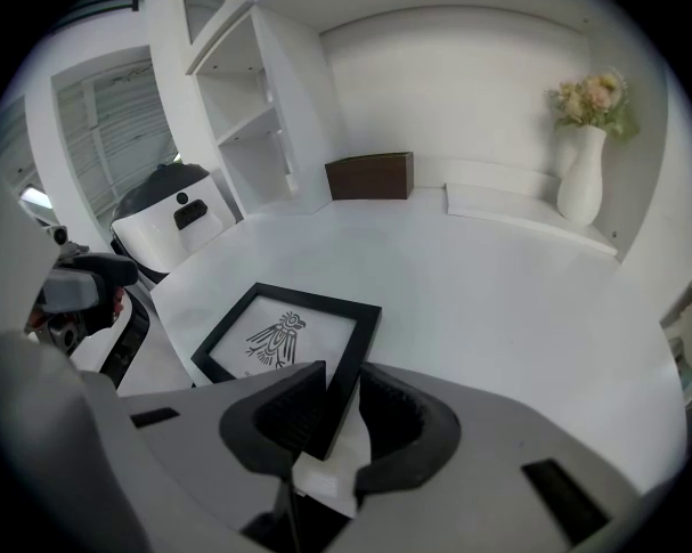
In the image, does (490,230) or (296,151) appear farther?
(296,151)

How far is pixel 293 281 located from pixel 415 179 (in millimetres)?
436

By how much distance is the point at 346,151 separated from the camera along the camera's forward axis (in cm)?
45.8

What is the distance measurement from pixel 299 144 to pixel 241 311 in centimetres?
34.5

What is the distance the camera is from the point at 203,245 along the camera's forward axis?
2.115 ft

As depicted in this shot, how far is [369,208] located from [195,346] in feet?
1.256

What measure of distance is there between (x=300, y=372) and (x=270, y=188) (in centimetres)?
63.9

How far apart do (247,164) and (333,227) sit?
0.415 m

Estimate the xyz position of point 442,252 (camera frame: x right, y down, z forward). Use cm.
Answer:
(12.5, -3.1, 20.4)

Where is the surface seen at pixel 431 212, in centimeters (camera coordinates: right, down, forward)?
(16.1, -12.1, 29.5)

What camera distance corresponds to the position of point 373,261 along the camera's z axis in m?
0.215

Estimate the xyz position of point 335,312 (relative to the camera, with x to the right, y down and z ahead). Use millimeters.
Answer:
(-9, 31, 142)

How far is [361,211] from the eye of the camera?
34.9 cm

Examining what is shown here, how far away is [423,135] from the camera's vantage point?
0.349m

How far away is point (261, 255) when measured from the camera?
286mm

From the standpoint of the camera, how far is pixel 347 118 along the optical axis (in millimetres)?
393

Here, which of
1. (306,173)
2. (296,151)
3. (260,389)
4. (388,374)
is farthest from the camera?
(306,173)

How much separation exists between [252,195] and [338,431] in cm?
62.7

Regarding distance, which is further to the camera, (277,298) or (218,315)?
(218,315)

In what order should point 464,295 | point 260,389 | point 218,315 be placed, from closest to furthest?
1. point 260,389
2. point 464,295
3. point 218,315

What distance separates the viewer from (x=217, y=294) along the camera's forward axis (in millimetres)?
225

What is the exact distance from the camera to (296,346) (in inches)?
5.20

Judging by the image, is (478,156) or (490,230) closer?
(490,230)
